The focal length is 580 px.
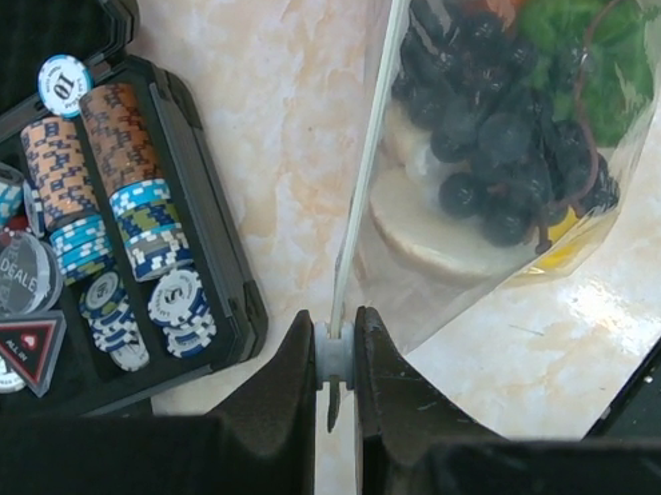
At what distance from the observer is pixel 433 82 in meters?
0.219

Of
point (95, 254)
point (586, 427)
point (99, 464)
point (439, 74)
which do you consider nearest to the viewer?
point (99, 464)

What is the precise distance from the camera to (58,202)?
36.7 cm

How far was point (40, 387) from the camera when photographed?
40.3cm

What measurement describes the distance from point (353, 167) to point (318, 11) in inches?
4.27

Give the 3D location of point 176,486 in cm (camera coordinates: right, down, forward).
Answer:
(-0.9, 1.4, 3.4)

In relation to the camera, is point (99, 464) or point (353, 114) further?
point (353, 114)

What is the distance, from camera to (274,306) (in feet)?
1.280

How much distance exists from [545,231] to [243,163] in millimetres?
231

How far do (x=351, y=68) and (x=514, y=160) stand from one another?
0.182m

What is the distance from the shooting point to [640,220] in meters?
0.314

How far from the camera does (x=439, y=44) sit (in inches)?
8.57

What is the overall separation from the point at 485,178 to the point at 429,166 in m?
0.022

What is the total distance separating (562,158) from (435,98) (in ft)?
0.182

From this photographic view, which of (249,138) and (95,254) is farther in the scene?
(249,138)

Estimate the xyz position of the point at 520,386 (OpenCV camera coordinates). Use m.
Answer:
(0.111, 0.081, 0.335)

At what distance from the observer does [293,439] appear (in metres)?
0.074

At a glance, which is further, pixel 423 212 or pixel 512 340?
pixel 512 340

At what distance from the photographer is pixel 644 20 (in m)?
0.227

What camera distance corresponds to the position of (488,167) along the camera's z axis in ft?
0.737

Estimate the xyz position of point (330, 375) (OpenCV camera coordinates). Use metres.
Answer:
(0.000, 0.028, 0.127)

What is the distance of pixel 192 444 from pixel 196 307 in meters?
0.322

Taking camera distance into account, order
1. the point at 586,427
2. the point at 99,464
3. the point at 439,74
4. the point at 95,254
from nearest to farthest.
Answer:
the point at 99,464 < the point at 439,74 < the point at 586,427 < the point at 95,254
